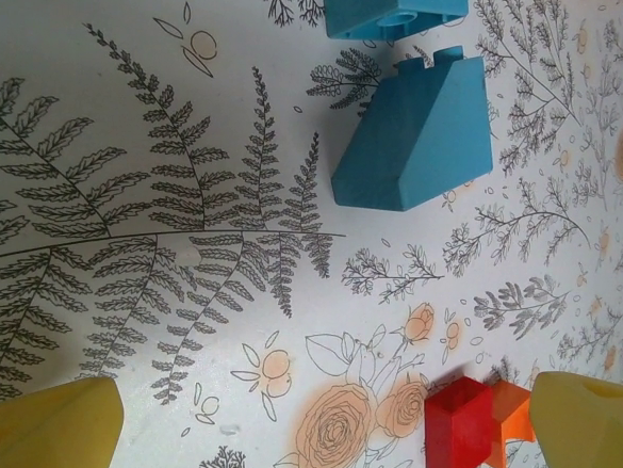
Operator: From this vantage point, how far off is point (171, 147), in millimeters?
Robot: The camera is 112 millimeters from point (171, 147).
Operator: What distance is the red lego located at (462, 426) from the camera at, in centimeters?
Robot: The camera is 18.2 centimeters from the red lego located at (462, 426).
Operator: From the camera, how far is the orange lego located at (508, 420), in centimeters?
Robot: It's about 20.0 centimeters away.
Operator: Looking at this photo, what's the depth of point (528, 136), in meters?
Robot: About 0.217 meters from the camera.
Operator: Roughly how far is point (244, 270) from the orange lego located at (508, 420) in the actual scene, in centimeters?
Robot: I'd say 16.0 centimeters.
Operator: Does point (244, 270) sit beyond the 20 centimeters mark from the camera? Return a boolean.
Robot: False
